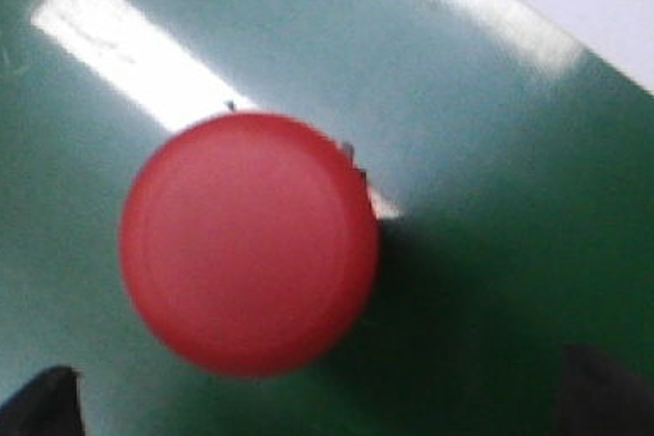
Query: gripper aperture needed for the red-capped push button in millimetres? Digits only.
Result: 35
